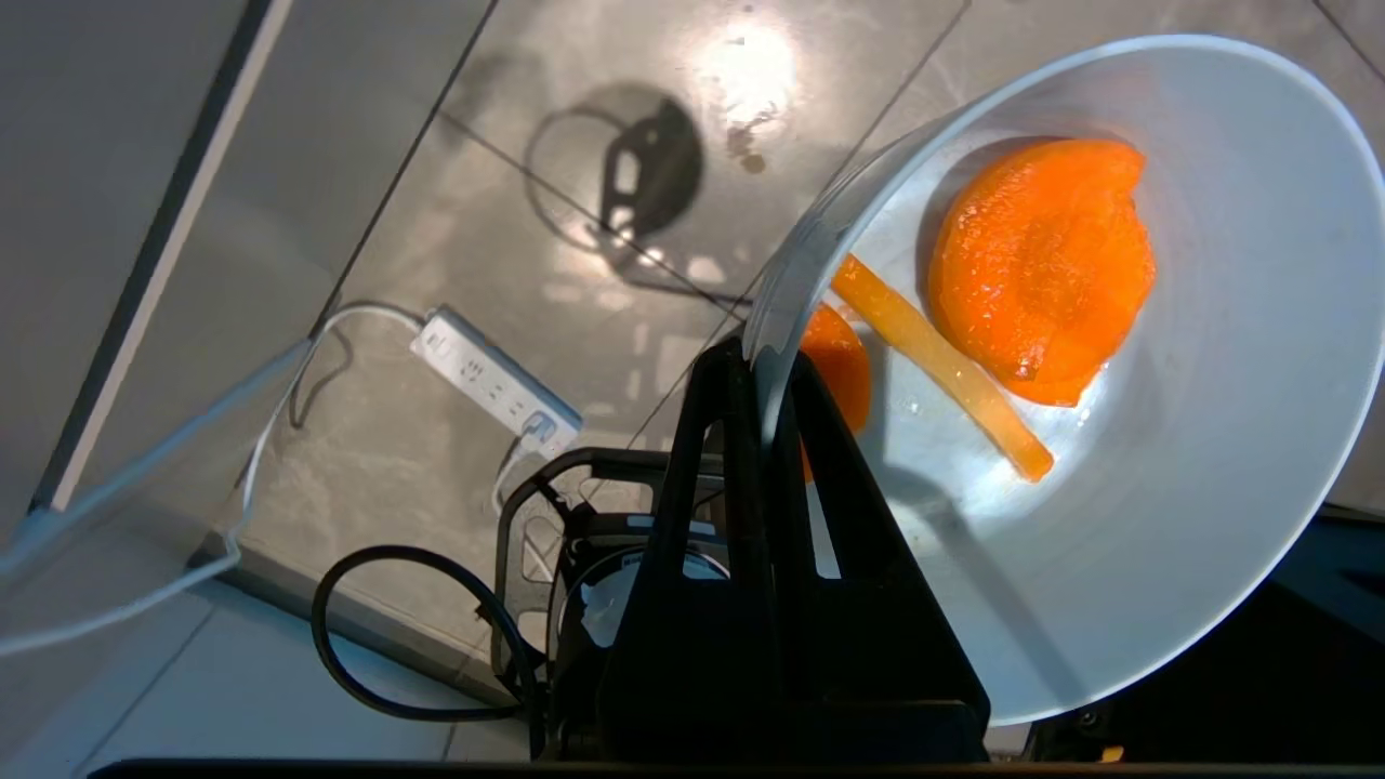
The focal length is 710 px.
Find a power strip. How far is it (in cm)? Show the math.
Pixel: (478, 369)
Edge pixels: (425, 324), (570, 444)
Apparent size = √((570 - 425)² + (444 - 324)²) = 188 px
True size ≈ 21.2 cm
Distance = focal length × true size / apparent size = 710 × 21.2 / 188 = 80.1 cm
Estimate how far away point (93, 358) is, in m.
0.350
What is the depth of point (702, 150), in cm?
73.9
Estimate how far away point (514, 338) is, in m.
0.815
